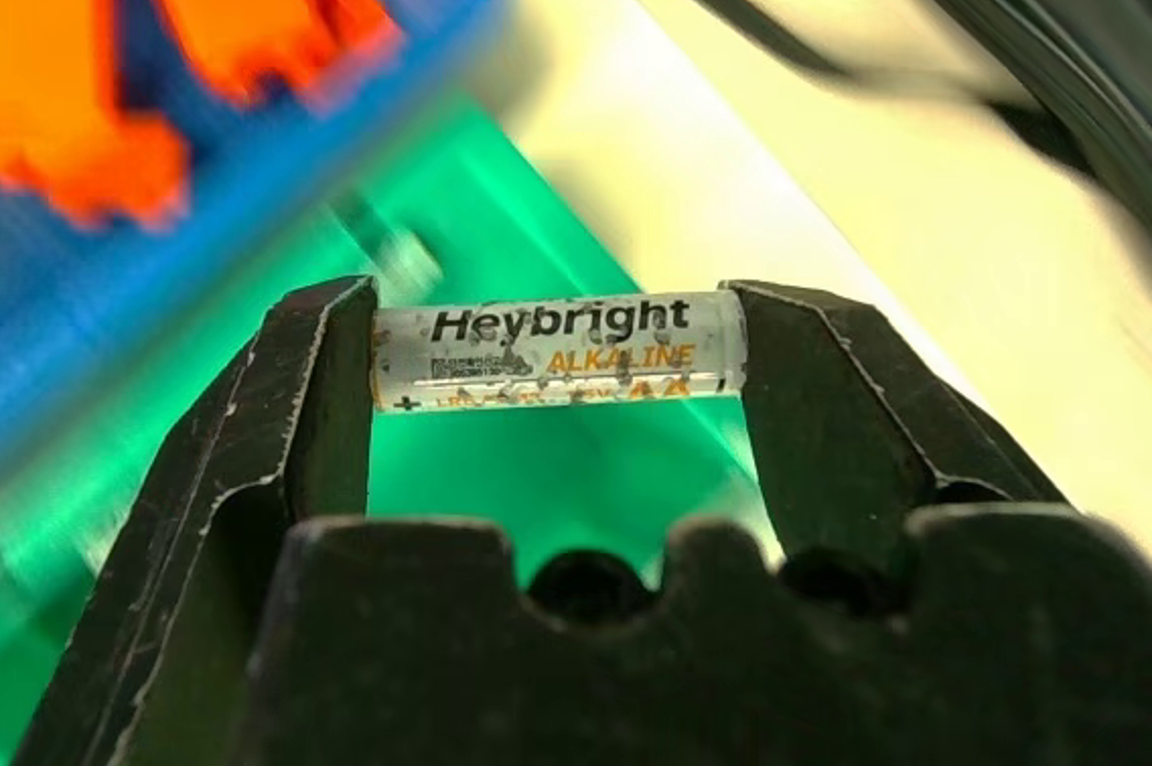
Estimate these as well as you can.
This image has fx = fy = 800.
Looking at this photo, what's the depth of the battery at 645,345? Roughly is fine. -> The depth of the battery at 645,345 is 10 cm.
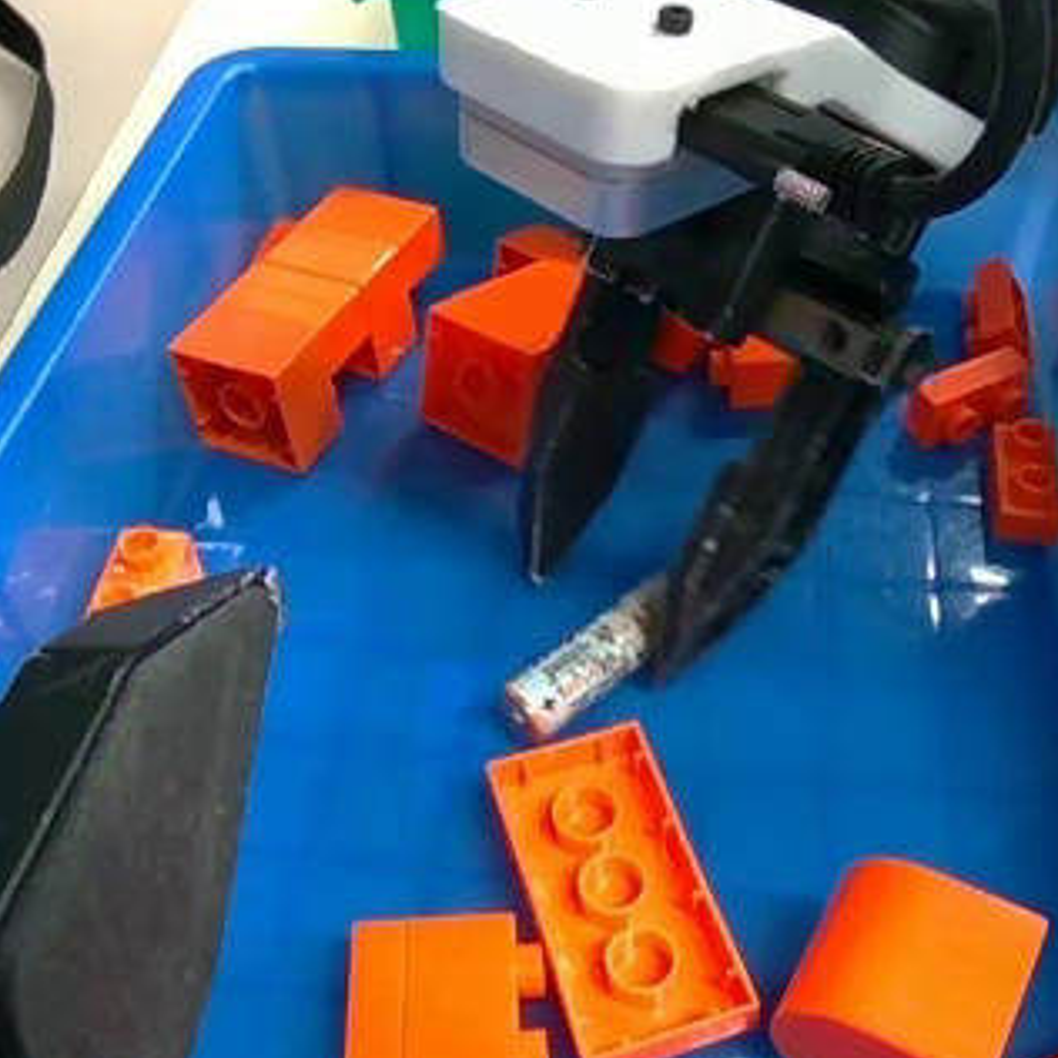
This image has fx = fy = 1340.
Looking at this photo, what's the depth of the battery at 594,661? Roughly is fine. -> The depth of the battery at 594,661 is 25 cm.
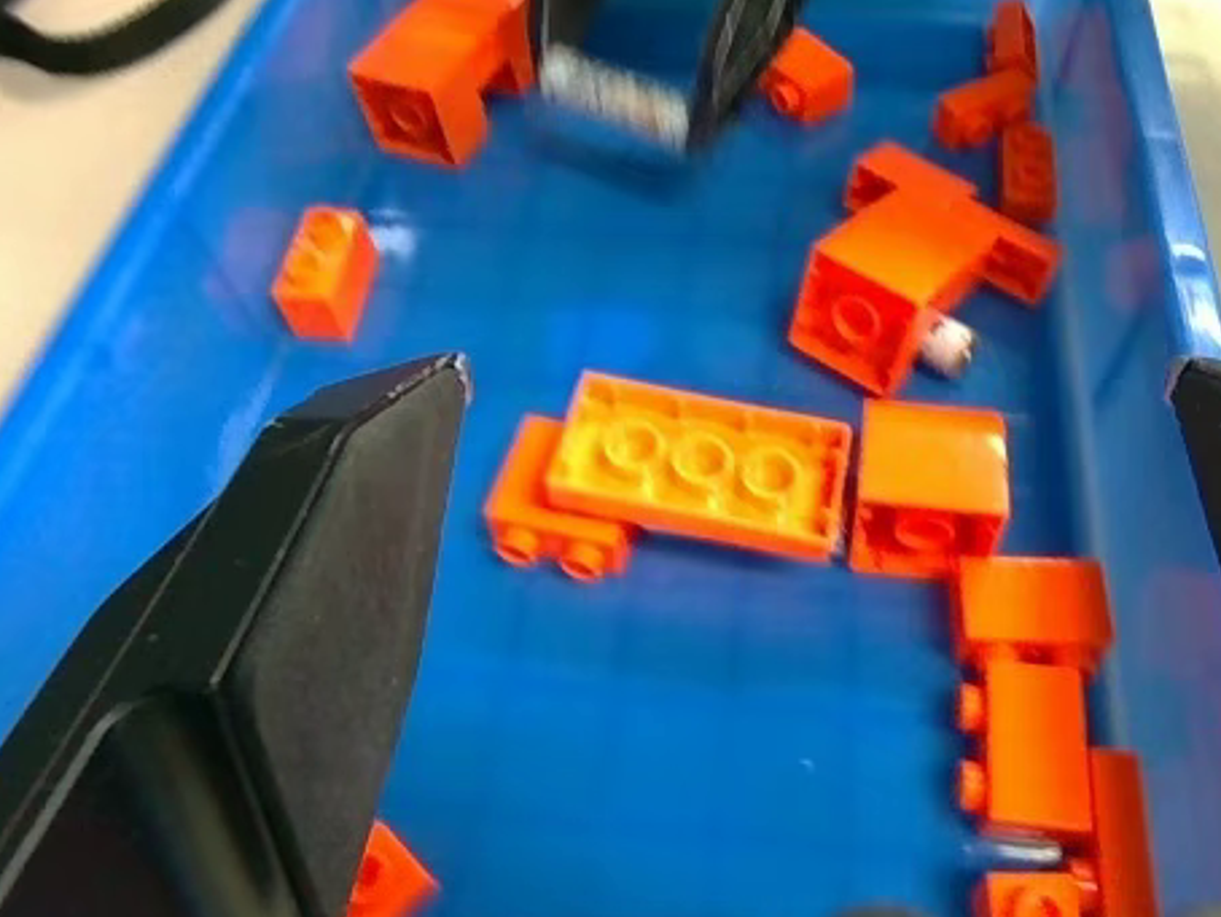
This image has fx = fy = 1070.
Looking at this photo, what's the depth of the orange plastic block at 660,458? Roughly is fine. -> The depth of the orange plastic block at 660,458 is 22 cm.
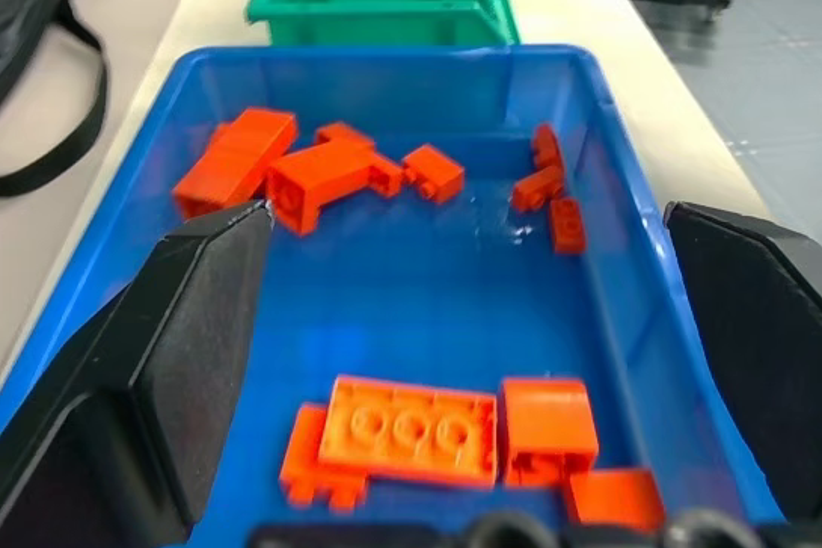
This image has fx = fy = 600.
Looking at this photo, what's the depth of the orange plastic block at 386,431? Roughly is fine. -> The depth of the orange plastic block at 386,431 is 20 cm.
